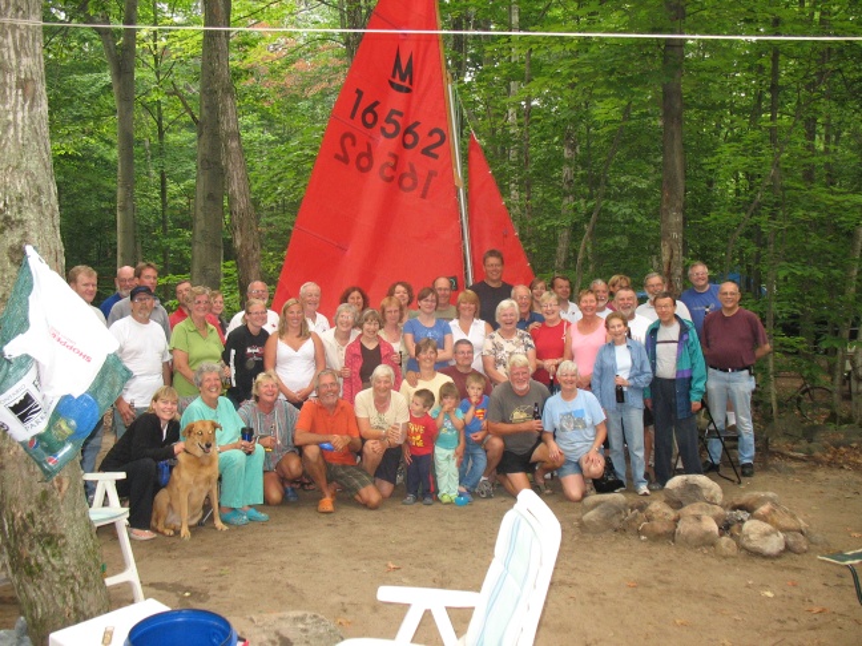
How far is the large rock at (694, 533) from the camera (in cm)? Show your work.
Opposite edges: (674, 531), (719, 531)
True span ≈ 27.7 cm
Span in pixels = 719 - 674 = 45 px
Focal length ≈ 870 px
Depth = focal length × true span / span in pixels = 870 × 27.7 / 45 = 535.5 cm
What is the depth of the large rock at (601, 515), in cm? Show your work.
Opposite edges: (580, 521), (626, 513)
True span ≈ 31.0 cm
Span in pixels = √((626 - 580)² + (521 - 513)²) = 47 px
Depth = focal length × true span / span in pixels = 870 × 31.0 / 47 = 573.8 cm
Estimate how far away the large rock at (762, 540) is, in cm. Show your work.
Opposite edges: (739, 541), (785, 541)
True span ≈ 28.0 cm
Span in pixels = 785 - 739 = 46 px
Depth = focal length × true span / span in pixels = 870 × 28.0 / 46 = 529.6 cm
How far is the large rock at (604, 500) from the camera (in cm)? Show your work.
Opposite edges: (581, 504), (626, 498)
True span ≈ 30.8 cm
Span in pixels = √((626 - 581)² + (504 - 498)²) = 45 px
Depth = focal length × true span / span in pixels = 870 × 30.8 / 45 = 595.5 cm
